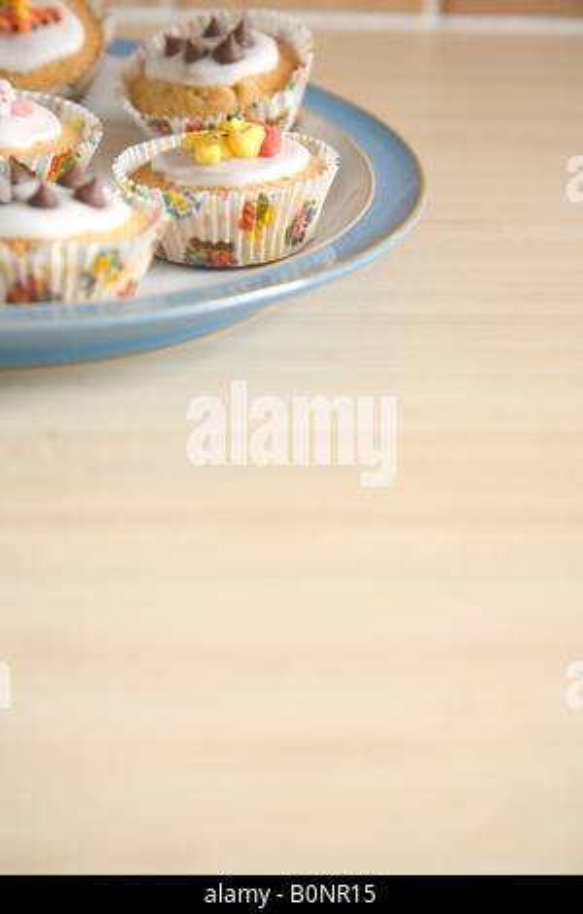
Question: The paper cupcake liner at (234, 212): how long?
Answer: About 2.5in, I think.

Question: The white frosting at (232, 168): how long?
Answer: About 1.9in, I think.

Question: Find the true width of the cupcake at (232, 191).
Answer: Looks like 2.5in.

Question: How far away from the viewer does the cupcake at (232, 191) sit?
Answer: Roughly 24.6in from the viewpoint.

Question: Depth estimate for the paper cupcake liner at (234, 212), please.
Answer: The depth is 24.6in.

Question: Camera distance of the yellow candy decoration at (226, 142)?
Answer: It's roughly 24.8in from the lens.

